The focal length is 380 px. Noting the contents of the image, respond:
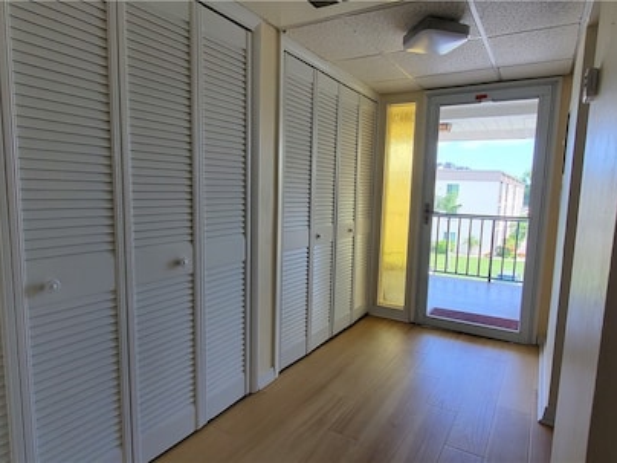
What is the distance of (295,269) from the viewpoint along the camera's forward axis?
103 inches

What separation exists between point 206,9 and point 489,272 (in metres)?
4.51

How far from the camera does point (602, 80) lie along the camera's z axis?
1042 mm

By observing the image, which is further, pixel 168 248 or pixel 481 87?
pixel 481 87

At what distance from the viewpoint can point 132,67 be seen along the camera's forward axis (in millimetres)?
1459

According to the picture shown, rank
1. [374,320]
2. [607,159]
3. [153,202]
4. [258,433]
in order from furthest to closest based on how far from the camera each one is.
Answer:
[374,320] → [258,433] → [153,202] → [607,159]

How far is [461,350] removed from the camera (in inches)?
115

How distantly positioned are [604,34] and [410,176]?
2265mm

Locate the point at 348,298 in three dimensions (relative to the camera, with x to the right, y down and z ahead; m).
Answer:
(0.35, 0.59, 3.32)

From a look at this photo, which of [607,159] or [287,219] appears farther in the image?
[287,219]

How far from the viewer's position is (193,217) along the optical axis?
5.78 ft

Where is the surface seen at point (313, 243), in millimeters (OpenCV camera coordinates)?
(37, 90, 2758)

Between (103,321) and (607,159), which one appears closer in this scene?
(607,159)

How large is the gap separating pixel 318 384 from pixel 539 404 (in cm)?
126

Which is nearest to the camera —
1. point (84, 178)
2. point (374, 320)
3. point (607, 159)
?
point (607, 159)

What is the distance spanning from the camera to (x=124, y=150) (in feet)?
4.76

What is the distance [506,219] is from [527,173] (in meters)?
1.72

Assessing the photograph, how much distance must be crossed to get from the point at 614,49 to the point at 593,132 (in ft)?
1.00

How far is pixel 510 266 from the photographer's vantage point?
4812 millimetres

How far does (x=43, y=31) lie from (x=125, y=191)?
0.57 metres

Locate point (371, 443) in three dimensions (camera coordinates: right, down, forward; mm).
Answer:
(304, 1024, 1828)

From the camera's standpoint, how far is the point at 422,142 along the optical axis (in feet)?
10.8

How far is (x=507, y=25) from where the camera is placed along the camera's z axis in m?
1.97
